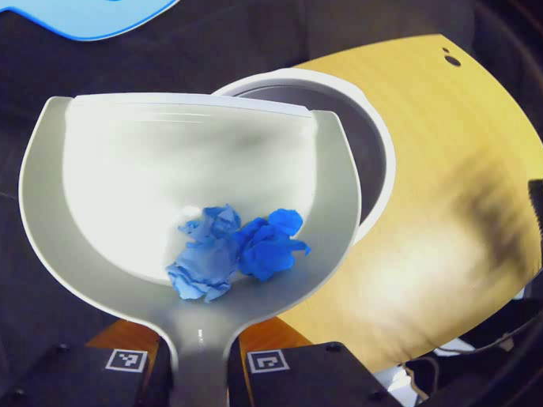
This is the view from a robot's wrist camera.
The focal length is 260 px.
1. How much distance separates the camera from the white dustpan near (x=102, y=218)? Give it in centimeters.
Roughly 12.1cm
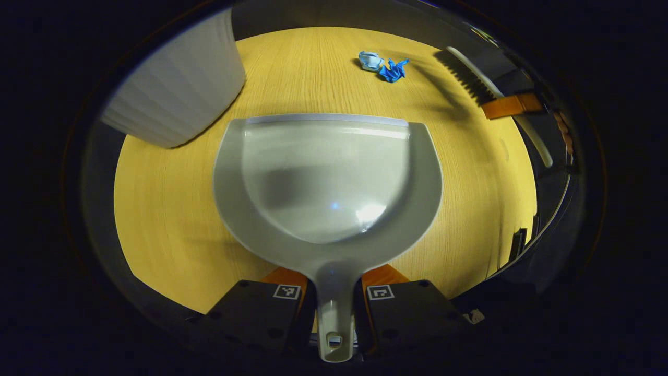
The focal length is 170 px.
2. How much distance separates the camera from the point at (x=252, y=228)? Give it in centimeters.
Roughly 12.2cm
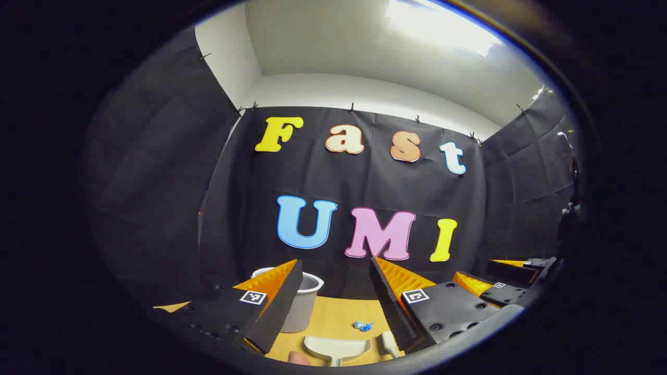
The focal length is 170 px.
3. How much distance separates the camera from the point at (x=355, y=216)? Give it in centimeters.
Roughly 87.3cm
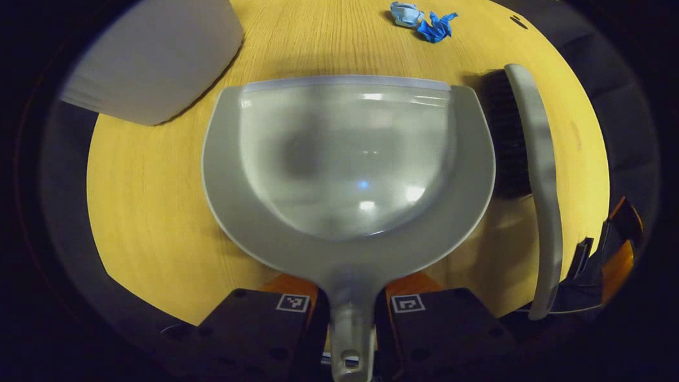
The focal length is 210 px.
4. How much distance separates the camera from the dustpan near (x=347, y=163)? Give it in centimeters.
Roughly 14.4cm
